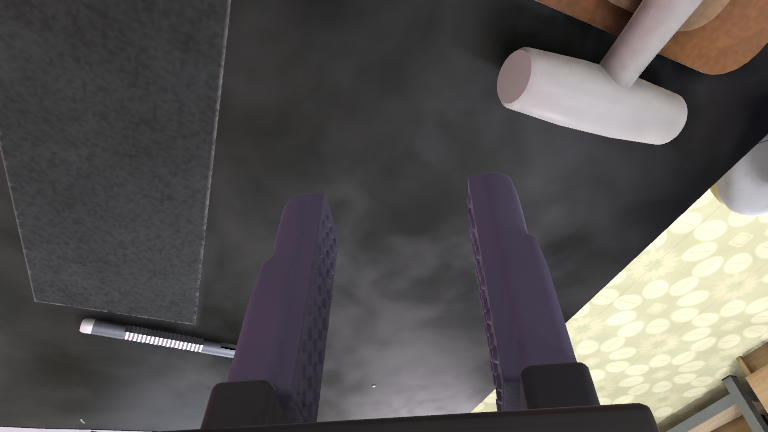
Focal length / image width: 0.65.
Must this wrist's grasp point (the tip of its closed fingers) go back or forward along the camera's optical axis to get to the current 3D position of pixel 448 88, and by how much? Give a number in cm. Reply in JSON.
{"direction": "forward", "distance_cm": 4.3}

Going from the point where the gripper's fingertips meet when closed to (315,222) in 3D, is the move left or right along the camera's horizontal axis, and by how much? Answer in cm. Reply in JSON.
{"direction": "left", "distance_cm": 2.0}

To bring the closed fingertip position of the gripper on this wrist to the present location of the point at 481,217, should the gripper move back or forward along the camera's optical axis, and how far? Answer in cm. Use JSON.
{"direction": "back", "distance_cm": 2.0}

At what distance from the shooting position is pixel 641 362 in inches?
72.74

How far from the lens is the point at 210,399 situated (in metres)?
0.084

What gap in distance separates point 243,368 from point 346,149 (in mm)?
111

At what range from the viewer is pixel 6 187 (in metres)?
0.189

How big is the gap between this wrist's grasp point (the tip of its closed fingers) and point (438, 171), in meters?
0.072

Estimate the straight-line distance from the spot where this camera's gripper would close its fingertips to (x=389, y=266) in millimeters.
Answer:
108

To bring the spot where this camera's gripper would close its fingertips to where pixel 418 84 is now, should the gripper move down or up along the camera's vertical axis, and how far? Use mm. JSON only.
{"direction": "up", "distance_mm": 42}

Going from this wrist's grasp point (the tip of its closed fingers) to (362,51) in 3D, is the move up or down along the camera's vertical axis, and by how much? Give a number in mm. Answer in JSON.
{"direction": "up", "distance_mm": 50}

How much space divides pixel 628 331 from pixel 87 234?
1798 mm

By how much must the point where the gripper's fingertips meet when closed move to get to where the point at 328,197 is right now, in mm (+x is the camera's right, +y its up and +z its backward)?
(-26, 5, -73)

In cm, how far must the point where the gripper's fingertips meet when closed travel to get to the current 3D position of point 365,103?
5.9

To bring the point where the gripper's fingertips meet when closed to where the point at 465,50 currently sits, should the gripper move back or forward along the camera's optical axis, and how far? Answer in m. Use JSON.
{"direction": "forward", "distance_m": 0.034}

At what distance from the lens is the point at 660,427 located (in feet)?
7.434

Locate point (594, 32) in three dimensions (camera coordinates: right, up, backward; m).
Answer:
(0.068, 0.059, -0.163)

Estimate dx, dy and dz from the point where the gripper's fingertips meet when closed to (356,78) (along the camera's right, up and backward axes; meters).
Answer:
(-0.013, 0.043, -0.038)

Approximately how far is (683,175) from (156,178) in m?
0.209

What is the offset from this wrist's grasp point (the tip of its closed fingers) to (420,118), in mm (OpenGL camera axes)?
(9, 33, -51)
